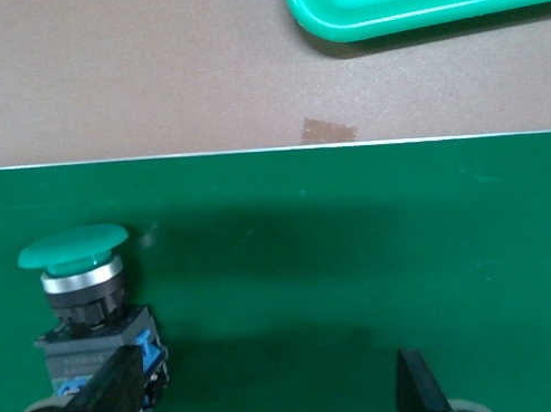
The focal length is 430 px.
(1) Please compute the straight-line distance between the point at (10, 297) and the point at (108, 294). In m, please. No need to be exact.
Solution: About 0.06 meters, straight-line.
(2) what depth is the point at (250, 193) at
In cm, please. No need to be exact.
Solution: Depth: 18 centimeters.
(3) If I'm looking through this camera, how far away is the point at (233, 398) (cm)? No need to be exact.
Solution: 19 centimeters, roughly.
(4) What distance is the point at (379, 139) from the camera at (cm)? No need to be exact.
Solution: Around 24 centimeters.
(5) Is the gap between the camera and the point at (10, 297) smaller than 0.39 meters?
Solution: yes
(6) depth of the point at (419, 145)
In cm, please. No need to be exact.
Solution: Around 16 centimeters.
